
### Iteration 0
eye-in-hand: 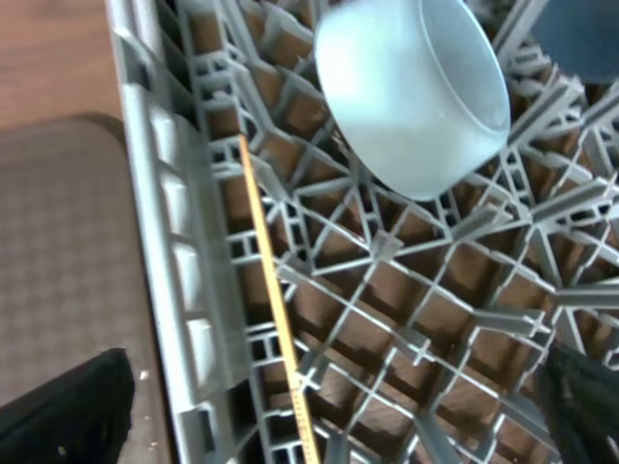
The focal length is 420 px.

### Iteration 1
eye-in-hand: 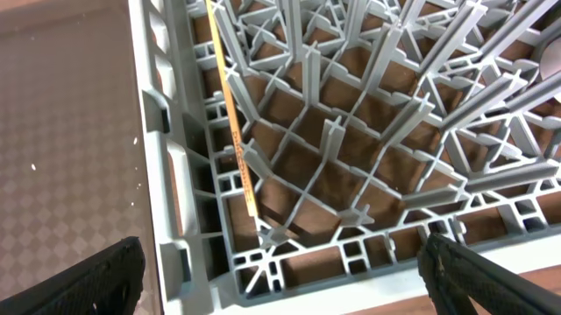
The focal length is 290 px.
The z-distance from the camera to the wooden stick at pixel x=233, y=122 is 24.9 cm.
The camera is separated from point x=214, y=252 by 23.0 cm.
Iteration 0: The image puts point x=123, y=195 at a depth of 31.1 cm.
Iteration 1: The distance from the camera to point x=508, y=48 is 25.9 cm.
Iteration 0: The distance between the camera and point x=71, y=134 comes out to 31.5 cm.
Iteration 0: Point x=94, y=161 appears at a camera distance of 31.7 cm.
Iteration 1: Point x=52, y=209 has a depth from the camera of 27.2 cm.
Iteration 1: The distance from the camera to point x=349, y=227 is 23.5 cm.
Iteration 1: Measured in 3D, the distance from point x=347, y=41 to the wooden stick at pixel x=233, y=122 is 12.9 cm.
